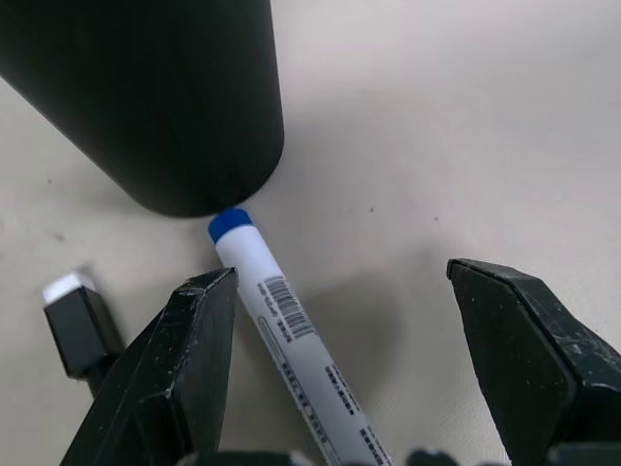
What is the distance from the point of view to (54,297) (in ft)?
0.38

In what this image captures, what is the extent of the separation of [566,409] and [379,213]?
79mm

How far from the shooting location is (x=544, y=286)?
7.8cm

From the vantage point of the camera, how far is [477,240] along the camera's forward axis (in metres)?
0.12

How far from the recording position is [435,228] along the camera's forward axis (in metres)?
0.13

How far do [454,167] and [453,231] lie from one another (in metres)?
0.02

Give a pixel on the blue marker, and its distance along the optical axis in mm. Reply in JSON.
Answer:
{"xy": [293, 340], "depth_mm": 105}

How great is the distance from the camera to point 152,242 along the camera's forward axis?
0.13 meters

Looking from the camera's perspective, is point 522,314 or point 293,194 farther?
point 293,194

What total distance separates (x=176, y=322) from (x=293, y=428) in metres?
0.06

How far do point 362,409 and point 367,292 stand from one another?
3.2 centimetres

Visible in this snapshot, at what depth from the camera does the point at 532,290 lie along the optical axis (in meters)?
0.08

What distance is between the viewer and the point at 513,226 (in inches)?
4.96

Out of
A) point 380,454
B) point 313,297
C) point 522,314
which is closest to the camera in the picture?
point 522,314

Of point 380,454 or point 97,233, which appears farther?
point 97,233

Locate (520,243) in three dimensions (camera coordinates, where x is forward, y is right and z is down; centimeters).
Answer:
(12.4, 6.2, 0.3)

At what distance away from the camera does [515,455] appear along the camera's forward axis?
0.07m

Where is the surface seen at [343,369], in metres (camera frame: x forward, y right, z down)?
(0.112, 0.009, 0.037)
